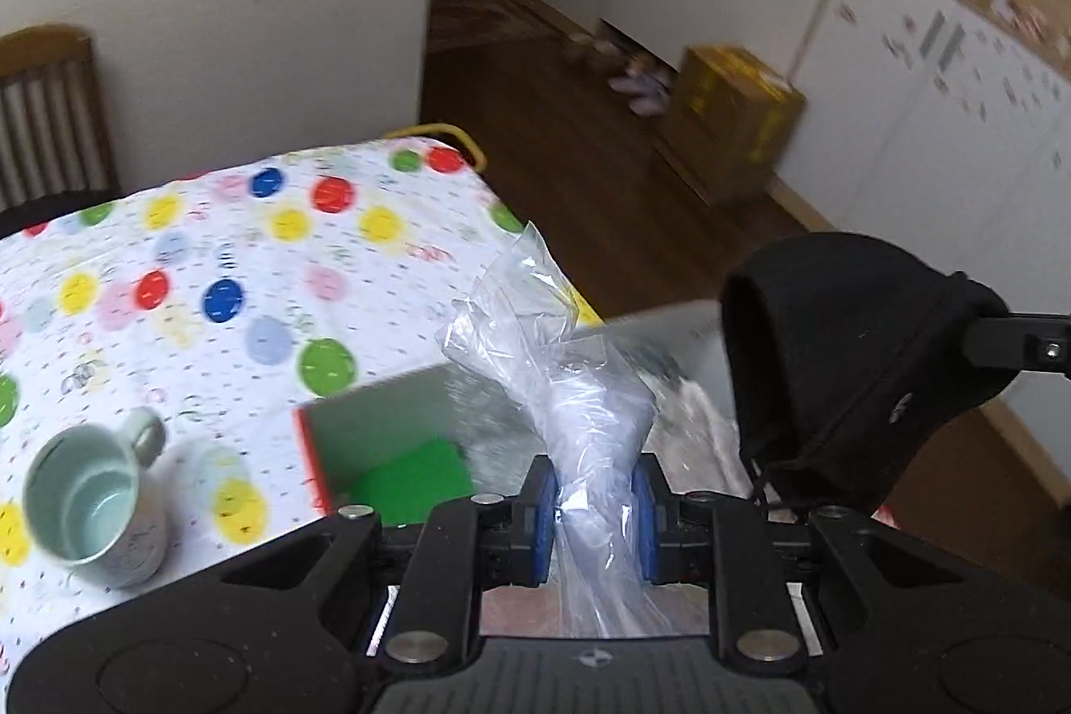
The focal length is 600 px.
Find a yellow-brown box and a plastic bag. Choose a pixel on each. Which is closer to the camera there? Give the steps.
Yellow-brown box: pixel (736, 122), depth: about 173.0 cm
Plastic bag: pixel (568, 370), depth: about 17.2 cm
Comparison: 17.2 < 173.0
Answer: plastic bag
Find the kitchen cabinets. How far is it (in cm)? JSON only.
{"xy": [960, 114], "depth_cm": 141.3}
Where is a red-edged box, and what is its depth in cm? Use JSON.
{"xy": [376, 434], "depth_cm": 31.6}
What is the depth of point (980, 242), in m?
1.498
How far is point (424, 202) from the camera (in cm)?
54.4
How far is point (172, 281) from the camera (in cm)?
41.3
